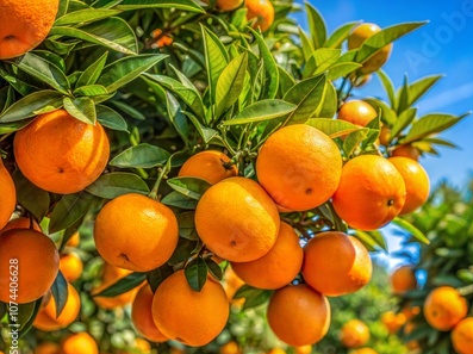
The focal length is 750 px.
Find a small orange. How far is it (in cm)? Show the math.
Location: (299, 167)
Edge pixels: (275, 131), (323, 203)
Span in the image = √((323 - 275)² + (203 - 131)²) = 87 px
Actual span ≈ 6.7 cm
Depth = focal length × actual span / span in the image = 750 × 6.7 / 87 = 57.8 cm
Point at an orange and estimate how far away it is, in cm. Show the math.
Location: (61, 151)
Edge pixels: (14, 147), (109, 156)
Span in the image = √((109 - 14)² + (156 - 147)²) = 95 px
Actual span ≈ 7.2 cm
Depth = focal length × actual span / span in the image = 750 × 7.2 / 95 = 56.8 cm
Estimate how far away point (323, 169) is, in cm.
58.8
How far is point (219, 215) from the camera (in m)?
0.572
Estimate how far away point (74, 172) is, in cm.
57.2
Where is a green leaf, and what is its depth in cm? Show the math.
Location: (141, 156)
Edge pixels: (110, 162), (169, 154)
Span in the image = √((169 - 110)² + (162 - 154)²) = 60 px
Actual span ≈ 5.0 cm
Depth = focal length × actual span / span in the image = 750 × 5.0 / 60 = 62.5 cm
